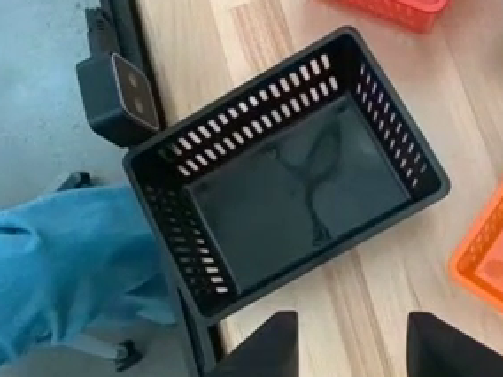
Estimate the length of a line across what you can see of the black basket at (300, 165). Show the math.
True size ≈ 15.7 cm
Edges: (163, 245), (402, 106)
Size in the image = sqrt((402 - 163)^2 + (245 - 106)^2) = 276 px
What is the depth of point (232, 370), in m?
0.08
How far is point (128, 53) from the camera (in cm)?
40.3
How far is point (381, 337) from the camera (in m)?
0.36
